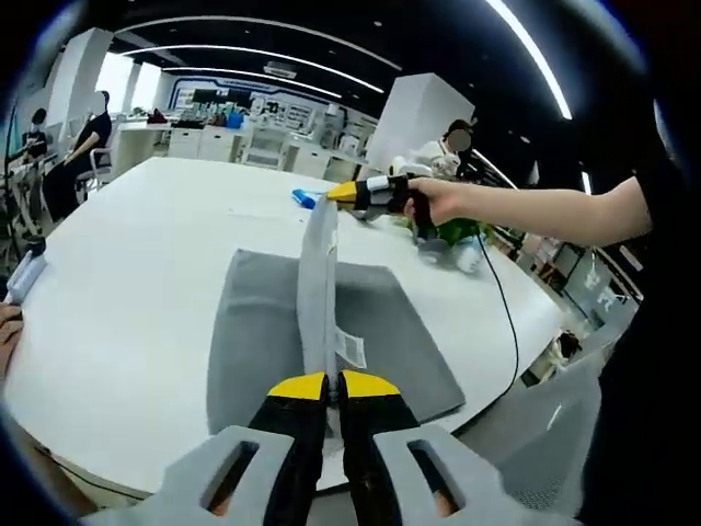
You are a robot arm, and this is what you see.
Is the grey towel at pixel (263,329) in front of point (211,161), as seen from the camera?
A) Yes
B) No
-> A
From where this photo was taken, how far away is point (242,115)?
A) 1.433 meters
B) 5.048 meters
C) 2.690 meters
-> C
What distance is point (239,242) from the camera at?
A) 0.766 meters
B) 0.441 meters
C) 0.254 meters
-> B
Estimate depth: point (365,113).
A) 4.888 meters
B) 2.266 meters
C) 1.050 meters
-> A
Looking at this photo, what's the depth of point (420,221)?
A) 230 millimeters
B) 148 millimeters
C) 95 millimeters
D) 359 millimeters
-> D
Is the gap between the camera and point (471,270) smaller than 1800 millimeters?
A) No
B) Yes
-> B
